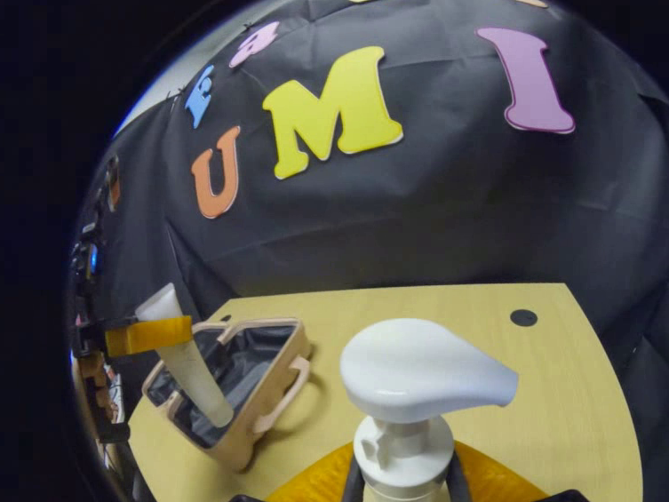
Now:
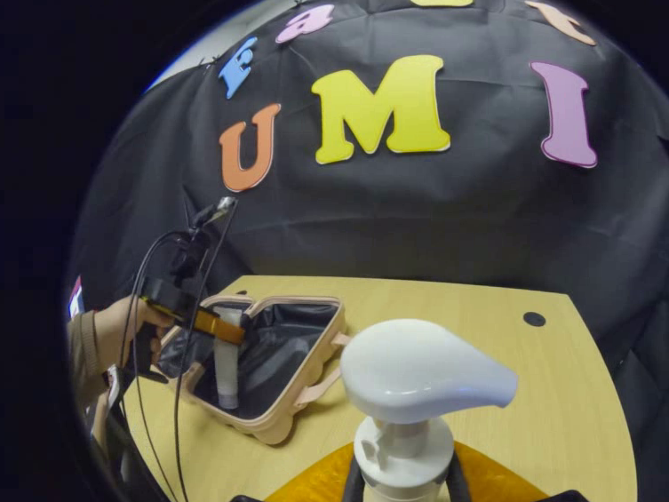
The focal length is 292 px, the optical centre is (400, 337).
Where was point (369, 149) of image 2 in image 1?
[322, 156]
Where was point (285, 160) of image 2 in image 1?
[249, 180]
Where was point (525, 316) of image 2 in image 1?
[513, 315]
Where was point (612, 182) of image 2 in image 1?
[598, 148]
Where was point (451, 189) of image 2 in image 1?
[413, 183]
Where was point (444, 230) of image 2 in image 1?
[414, 228]
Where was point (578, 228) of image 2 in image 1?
[563, 207]
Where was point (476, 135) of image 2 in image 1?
[430, 119]
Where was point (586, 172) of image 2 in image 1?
[564, 139]
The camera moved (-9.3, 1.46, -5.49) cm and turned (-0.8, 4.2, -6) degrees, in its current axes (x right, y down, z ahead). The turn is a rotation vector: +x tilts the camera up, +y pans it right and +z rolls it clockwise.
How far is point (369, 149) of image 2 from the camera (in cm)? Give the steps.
Same point in image 1: (322, 156)
Lens distortion: too large to triangulate
Estimated depth ≈ 57.2 cm
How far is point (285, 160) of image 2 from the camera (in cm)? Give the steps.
Same point in image 1: (249, 180)
Lens distortion: too large to triangulate
Estimated depth ≈ 61.6 cm
